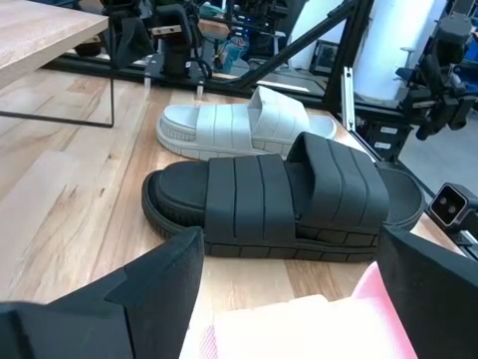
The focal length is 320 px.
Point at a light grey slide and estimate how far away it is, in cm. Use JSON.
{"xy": [209, 131], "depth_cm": 42.9}
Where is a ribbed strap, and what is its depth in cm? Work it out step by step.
Pixel: (249, 214)
Edge pixels: (206, 200), (291, 198)
Size in pixels = √((291 - 206)² + (200 - 198)²) = 85 px
Actual size ≈ 7.7 cm
Distance from the camera = focal length × actual size / size in pixels = 320 × 7.7 / 85 = 29.0 cm
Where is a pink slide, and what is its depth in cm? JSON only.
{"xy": [307, 327], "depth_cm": 18.3}
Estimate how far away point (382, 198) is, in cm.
29.8
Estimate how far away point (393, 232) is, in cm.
9.5
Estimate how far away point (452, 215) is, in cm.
41.2
